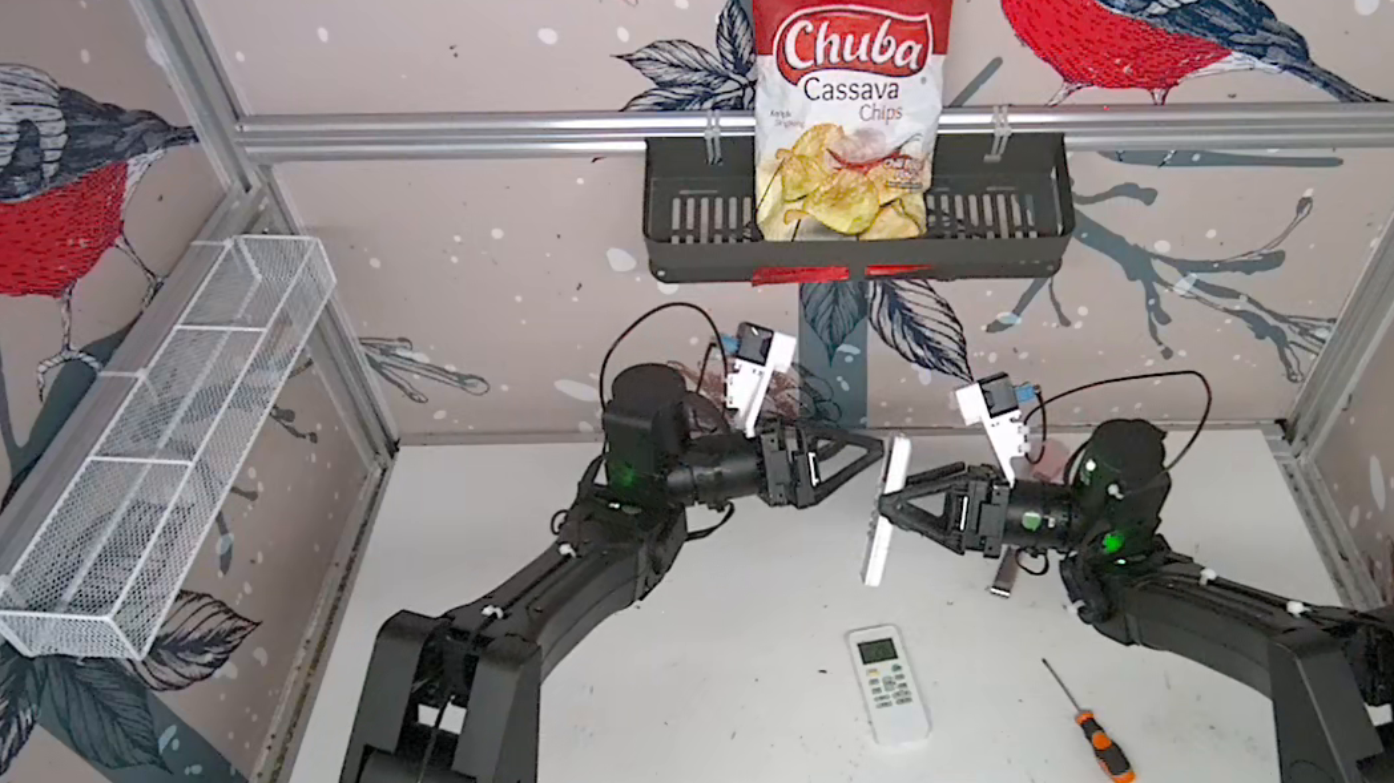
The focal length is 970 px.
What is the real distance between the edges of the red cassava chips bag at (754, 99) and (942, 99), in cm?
16.9
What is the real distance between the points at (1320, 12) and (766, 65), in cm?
52.0
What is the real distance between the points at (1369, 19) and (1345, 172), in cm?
15.2
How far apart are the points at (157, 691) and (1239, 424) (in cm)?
125.4
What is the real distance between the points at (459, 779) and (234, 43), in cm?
77.3
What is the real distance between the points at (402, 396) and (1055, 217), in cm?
81.7
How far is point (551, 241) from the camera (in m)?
1.078
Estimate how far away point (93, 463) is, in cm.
72.5
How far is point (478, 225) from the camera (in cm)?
105.9
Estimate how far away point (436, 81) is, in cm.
92.3
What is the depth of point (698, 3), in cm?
88.9
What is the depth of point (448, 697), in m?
0.576
